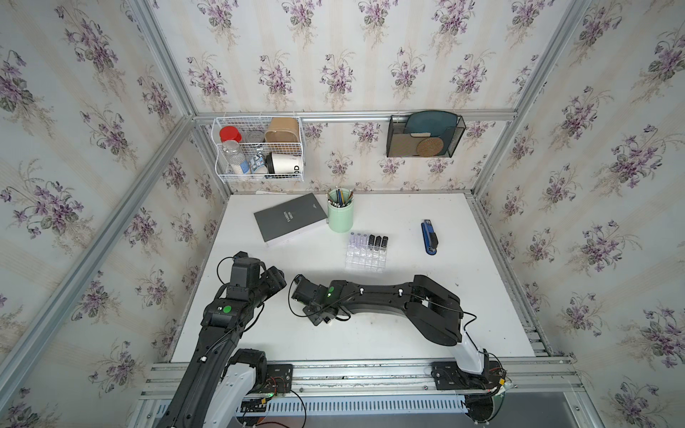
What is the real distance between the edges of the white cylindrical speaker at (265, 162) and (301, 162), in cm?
12.6
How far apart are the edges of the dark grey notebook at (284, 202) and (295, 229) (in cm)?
14.8
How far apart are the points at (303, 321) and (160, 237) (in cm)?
53.0
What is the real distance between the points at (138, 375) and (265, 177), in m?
0.694
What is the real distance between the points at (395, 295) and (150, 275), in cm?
72.6
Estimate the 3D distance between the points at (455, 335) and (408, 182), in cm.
84.8
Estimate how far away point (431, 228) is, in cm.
104.7
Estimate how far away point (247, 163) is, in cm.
95.3
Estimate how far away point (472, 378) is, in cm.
64.5
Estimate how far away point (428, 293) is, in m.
0.549
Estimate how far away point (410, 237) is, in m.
1.080
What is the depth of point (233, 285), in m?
0.570
